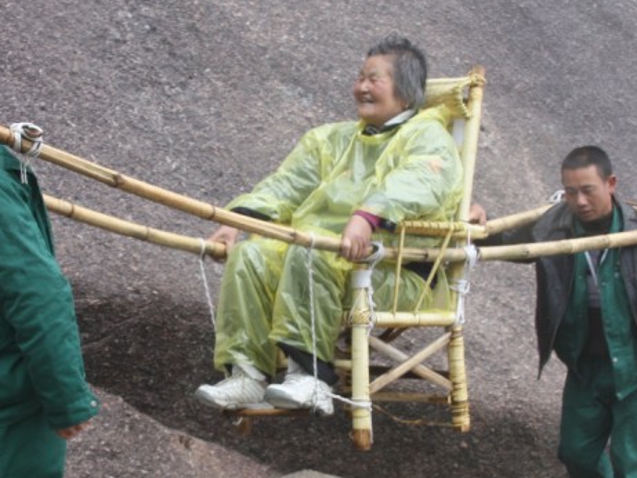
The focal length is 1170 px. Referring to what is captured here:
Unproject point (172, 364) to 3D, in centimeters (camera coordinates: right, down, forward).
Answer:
(-61, 52, 478)

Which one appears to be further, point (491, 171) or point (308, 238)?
point (491, 171)

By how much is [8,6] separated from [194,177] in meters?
1.16

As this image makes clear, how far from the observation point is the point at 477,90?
167 inches

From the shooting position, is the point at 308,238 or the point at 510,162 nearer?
the point at 308,238

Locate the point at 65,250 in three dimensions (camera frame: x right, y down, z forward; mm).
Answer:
(-1032, 48, 4720)

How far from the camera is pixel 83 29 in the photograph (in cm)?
549

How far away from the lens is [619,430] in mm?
4525

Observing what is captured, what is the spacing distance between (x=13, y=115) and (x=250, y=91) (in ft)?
4.11

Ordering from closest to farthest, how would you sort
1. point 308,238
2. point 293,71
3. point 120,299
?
point 308,238 → point 120,299 → point 293,71

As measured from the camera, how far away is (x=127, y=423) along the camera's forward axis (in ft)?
14.7

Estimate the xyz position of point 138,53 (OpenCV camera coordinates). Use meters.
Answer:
(-0.86, -0.88, 5.58)

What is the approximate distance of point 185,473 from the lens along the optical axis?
178 inches

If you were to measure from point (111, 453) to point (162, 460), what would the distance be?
0.22 metres

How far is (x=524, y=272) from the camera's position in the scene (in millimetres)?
6014

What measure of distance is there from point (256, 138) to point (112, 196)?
34.1 inches

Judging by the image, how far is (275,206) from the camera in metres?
4.28

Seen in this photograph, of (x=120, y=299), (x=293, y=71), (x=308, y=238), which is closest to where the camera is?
(x=308, y=238)

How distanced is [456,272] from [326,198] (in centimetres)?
54

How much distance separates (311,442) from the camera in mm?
4938

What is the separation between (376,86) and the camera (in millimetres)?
4169

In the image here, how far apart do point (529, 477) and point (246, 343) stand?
201 cm

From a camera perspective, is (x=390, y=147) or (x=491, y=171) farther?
(x=491, y=171)
